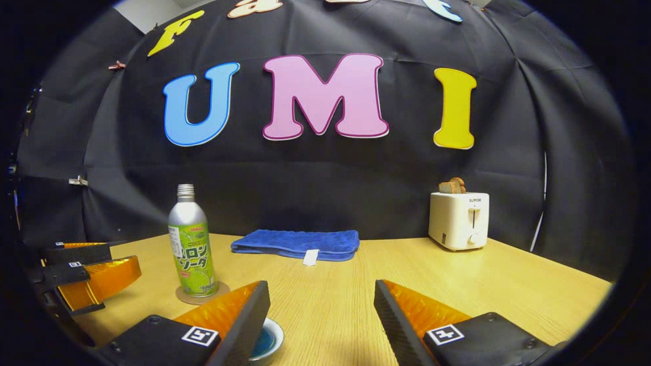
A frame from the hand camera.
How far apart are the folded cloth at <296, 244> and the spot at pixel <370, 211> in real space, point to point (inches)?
The distance is about 10.3 in.

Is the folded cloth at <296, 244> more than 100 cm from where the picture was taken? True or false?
false

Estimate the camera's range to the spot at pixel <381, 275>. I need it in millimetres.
383 mm or so.

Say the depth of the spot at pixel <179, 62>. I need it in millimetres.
About 584 mm from the camera.

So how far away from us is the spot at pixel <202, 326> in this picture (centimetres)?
7.0 cm, roughly.

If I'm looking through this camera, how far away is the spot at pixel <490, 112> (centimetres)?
That's 53.5 cm.

